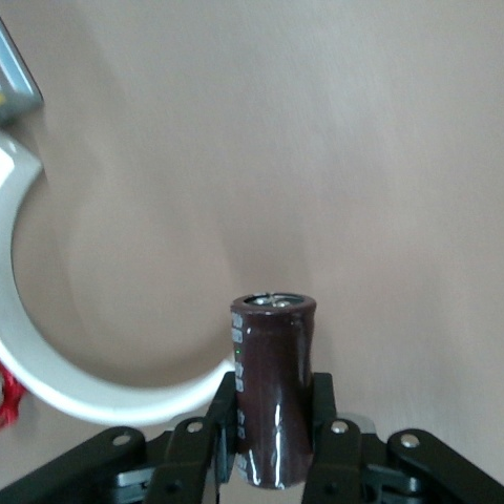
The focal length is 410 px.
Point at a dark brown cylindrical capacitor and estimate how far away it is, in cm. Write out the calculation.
Position in the image: (272, 324)
Edges: (237, 390), (311, 390)
Span in the image = 311 - 237 = 74 px
Actual span ≈ 2.4 cm
Distance = focal length × actual span / span in the image = 410 × 2.4 / 74 = 13.3 cm
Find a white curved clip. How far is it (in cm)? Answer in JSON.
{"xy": [76, 393], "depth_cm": 22.5}
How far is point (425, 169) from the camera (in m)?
0.208
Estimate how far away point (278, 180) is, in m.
0.216
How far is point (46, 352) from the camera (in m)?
0.238
